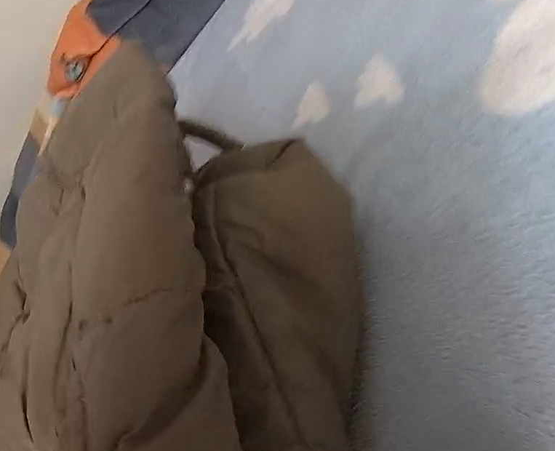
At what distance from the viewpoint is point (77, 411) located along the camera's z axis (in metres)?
0.090

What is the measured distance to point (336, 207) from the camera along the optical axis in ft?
0.485

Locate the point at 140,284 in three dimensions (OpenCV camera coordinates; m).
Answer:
(-0.032, 0.013, 0.100)

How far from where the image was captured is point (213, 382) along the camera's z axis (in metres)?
0.095

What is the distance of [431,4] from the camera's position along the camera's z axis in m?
0.177

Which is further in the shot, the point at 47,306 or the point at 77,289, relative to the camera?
the point at 47,306

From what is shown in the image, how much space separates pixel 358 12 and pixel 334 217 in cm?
14.7

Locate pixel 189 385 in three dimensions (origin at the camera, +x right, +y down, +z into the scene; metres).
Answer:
(-0.019, 0.034, 0.091)

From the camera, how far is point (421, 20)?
17.8cm

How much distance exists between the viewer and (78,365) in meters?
0.095

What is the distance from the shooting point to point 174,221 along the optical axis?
0.373 ft

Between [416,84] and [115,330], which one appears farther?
[416,84]

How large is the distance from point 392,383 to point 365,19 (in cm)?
18.4

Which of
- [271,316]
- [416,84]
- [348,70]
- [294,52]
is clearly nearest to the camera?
[271,316]

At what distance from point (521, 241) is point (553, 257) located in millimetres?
11

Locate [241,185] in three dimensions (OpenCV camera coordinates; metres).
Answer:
(-0.011, -0.013, 0.140)

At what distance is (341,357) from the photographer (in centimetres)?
12.4

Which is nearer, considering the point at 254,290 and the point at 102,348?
the point at 102,348

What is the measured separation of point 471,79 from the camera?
0.142 metres

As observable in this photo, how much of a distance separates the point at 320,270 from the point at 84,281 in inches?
2.62

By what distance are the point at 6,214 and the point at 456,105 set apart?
74.9 cm

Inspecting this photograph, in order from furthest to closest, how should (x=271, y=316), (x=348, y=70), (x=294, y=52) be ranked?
(x=294, y=52) > (x=348, y=70) > (x=271, y=316)

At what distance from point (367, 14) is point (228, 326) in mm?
184
